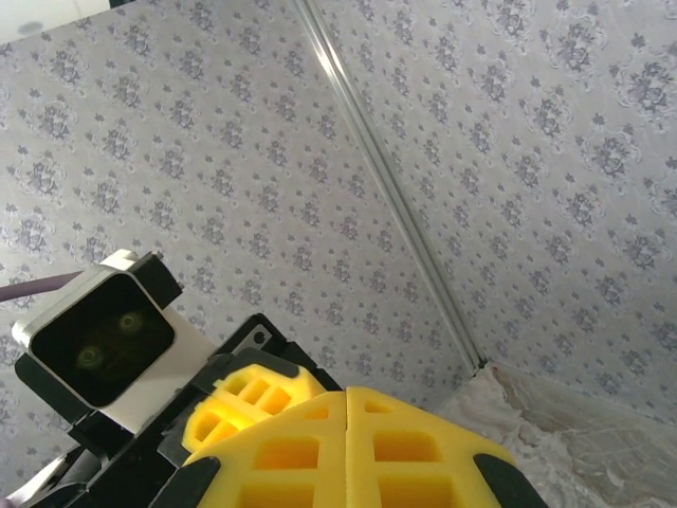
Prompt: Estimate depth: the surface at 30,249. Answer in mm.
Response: 613

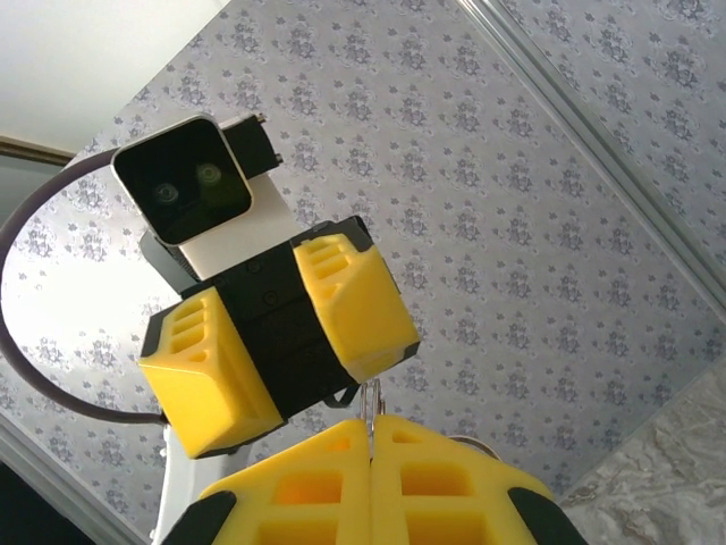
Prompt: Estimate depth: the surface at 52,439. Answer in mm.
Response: 736

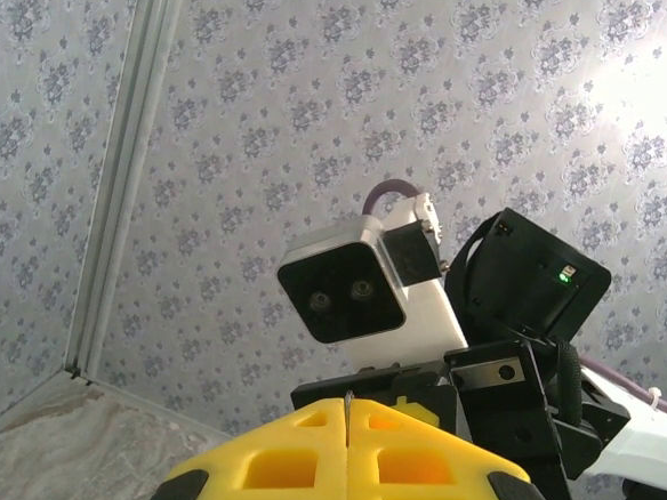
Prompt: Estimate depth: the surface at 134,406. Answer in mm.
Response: 767

